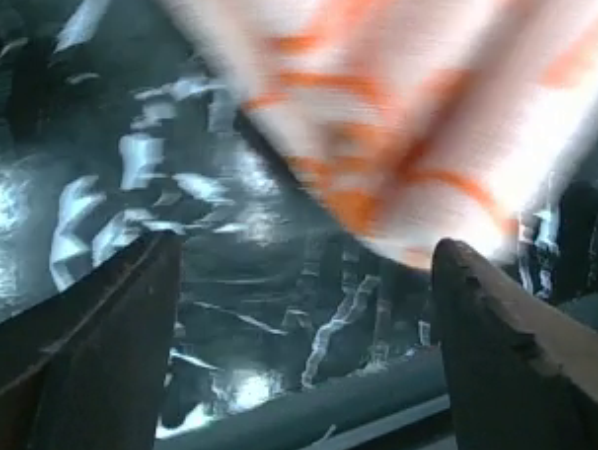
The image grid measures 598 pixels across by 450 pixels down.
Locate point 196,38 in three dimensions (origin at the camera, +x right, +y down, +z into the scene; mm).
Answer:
(-26, -47, 192)

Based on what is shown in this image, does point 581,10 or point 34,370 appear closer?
point 34,370

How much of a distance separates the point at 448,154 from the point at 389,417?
0.405 feet

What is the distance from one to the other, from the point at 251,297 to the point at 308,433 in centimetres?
6.5

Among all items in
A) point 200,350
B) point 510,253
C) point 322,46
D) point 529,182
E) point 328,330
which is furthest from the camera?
point 510,253

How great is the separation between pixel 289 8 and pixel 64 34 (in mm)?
52

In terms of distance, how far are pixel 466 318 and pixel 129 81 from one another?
0.106 metres

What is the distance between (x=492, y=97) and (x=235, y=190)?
2.92 inches

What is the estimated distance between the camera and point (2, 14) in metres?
0.166

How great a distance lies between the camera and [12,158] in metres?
0.179

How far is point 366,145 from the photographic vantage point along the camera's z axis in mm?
203

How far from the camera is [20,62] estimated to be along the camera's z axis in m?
0.172

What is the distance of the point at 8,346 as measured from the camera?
0.092 meters

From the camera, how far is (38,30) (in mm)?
171

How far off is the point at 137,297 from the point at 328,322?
140 millimetres

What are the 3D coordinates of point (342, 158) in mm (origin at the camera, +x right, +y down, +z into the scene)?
(12, -18, 206)

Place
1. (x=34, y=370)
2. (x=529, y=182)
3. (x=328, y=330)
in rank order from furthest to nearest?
(x=328, y=330) > (x=529, y=182) > (x=34, y=370)

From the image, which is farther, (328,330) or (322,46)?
(328,330)

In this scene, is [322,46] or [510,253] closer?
[322,46]

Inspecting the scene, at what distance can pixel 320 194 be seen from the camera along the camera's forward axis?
0.734ft

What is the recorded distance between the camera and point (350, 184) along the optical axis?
21.2cm

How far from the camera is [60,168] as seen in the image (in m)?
0.186

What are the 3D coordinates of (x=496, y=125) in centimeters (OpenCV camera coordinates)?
(5.3, -2.7, 20.2)
